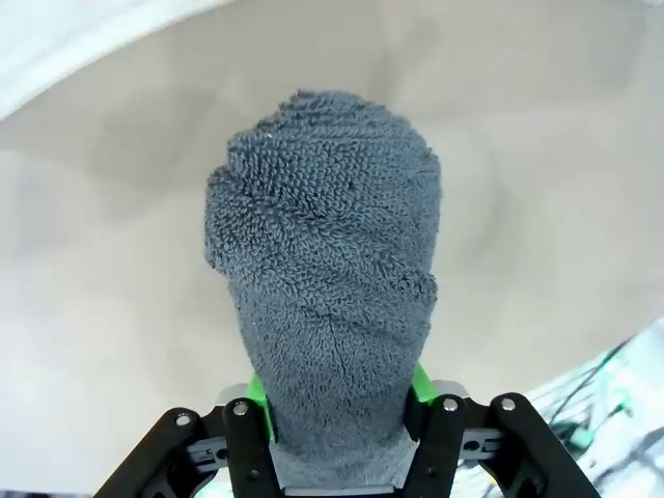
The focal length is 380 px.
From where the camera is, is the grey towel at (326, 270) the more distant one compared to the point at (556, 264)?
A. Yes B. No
B. No
